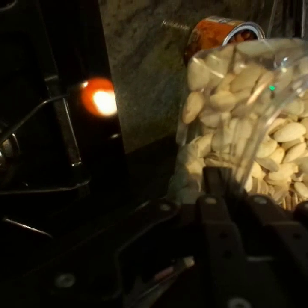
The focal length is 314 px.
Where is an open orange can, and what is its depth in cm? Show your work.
Location: (209, 36)
Opposite edges: (187, 44), (252, 21)
Apparent size = √((252 − 187)² + (44 − 21)²) = 69 px
Physical size ≈ 8.6 cm
Distance = focal length × physical size / apparent size = 314 × 8.6 / 69 = 39.1 cm
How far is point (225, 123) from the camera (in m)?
0.157
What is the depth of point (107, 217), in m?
0.469
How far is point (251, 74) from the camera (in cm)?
15.3
